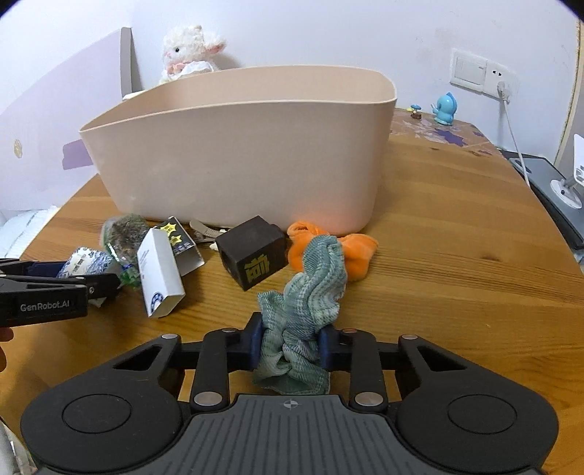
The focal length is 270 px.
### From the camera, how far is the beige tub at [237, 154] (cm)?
17.0 cm

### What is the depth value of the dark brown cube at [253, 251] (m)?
0.179 m

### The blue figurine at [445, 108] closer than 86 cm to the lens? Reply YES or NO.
YES

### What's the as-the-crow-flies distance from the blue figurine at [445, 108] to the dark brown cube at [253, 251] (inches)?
20.6 in

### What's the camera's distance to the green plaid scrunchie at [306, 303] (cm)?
11.4 cm

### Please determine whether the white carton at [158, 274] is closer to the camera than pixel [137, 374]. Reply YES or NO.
NO

